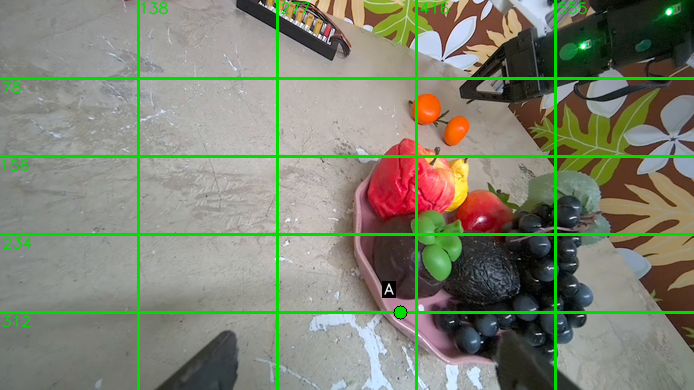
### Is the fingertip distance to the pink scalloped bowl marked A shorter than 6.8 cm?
No

